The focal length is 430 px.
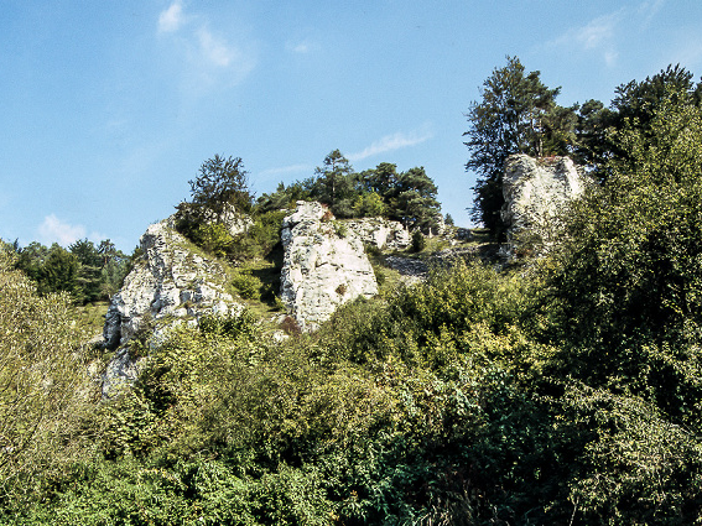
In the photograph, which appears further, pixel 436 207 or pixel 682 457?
pixel 436 207

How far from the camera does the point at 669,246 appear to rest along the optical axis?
9.77 metres

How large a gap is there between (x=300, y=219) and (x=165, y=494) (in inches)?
1139

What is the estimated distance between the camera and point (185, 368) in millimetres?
18512

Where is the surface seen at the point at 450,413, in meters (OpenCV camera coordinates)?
(2.75, 4.24, 12.15)

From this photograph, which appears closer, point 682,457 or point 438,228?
point 682,457

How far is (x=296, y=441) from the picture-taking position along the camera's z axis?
12.7 meters

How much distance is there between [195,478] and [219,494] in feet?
2.92

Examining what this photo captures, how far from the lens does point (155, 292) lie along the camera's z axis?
31.5m

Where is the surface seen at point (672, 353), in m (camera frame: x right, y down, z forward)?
(6.44, 1.82, 8.96)

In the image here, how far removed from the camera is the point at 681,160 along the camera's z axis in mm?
11339

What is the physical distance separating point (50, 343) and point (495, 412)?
1677 centimetres

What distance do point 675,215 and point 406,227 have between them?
153 ft

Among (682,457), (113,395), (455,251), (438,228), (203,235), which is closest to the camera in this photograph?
(682,457)

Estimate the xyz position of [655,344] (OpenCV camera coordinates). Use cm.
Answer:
(627, 169, 920)

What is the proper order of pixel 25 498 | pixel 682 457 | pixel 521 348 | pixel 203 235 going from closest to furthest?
pixel 682 457
pixel 25 498
pixel 521 348
pixel 203 235

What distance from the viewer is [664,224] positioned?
9727 mm

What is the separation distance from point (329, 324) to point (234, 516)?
15.8 metres

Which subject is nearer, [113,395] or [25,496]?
[25,496]

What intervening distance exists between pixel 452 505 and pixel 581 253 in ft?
22.6

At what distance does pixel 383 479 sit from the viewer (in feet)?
37.9

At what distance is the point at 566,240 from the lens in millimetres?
12793

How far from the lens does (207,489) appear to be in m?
11.1
